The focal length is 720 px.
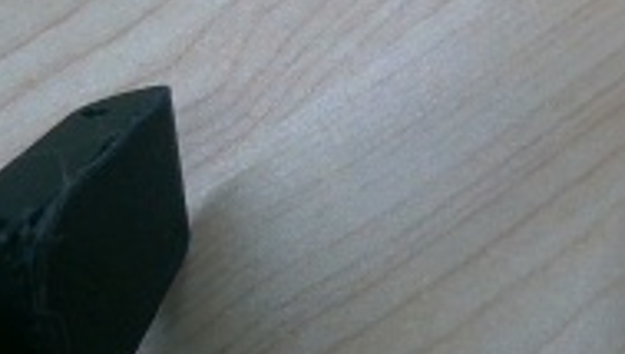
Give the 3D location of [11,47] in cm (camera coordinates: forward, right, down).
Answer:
(12.2, -4.8, -2.1)

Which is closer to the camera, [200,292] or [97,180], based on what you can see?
[97,180]

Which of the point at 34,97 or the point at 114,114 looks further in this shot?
the point at 34,97

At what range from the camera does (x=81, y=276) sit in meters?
0.076

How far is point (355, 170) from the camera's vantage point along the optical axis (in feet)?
0.355

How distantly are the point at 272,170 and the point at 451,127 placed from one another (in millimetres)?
28

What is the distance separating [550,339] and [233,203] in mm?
50

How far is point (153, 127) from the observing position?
0.299 feet

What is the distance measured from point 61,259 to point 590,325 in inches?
2.67

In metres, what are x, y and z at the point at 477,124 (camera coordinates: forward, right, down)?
(0.108, 0.026, -0.008)

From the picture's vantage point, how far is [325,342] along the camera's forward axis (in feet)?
0.329

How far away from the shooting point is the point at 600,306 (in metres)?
0.097

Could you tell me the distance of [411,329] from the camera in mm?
99

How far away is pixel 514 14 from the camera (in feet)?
0.373

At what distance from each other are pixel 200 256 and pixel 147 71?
0.105 ft

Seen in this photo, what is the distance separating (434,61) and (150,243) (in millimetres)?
52

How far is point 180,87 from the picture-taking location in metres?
0.116

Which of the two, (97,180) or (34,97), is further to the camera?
(34,97)

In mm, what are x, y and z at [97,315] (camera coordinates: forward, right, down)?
(79, -22, 15)

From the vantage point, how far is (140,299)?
0.089 m
